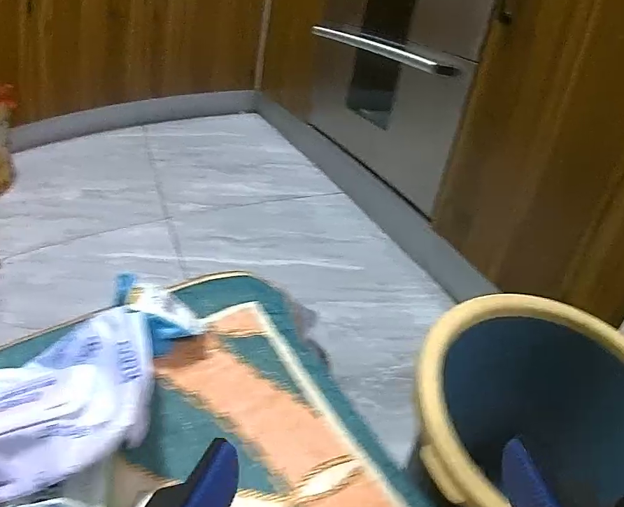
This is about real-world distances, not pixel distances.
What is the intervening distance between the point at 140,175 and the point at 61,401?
1.007m

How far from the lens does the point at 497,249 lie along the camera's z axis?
65.1 cm

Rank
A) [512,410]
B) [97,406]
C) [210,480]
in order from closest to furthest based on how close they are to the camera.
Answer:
[210,480]
[97,406]
[512,410]

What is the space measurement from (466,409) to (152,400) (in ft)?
0.996

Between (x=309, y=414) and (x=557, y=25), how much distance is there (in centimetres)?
58.5

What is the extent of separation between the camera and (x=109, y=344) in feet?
0.838

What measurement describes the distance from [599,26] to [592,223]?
0.897 ft

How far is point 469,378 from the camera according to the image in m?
0.370

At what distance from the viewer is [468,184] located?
692mm

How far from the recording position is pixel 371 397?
22.73 inches

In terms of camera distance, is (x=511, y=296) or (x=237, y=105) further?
(x=237, y=105)

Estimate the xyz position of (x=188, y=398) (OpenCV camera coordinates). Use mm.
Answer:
(-89, 98, 281)

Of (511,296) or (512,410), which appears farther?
(512,410)

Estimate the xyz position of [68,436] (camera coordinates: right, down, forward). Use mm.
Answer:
(-141, 93, 198)

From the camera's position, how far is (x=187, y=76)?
145.0 cm

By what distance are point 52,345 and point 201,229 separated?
617mm

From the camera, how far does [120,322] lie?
265mm

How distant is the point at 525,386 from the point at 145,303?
368mm

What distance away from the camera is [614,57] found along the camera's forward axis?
1.324 feet

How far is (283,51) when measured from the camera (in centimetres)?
132.2

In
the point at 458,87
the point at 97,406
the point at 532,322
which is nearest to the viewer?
the point at 97,406

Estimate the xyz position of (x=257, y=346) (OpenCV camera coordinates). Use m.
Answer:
(-0.042, 0.070, 0.323)

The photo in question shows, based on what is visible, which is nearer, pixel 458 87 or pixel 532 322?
pixel 532 322
